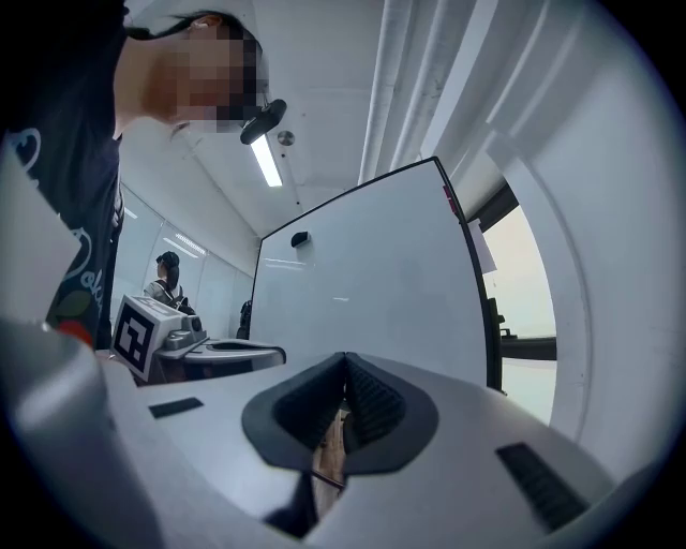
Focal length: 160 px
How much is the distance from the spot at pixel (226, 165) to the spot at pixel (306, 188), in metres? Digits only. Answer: 1.444
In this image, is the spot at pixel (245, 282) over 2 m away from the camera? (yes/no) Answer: yes
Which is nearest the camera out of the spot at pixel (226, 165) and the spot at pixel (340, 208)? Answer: spot at pixel (340, 208)
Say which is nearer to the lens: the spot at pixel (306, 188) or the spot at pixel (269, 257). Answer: spot at pixel (269, 257)
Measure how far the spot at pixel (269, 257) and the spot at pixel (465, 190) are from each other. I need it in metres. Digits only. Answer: 1.303
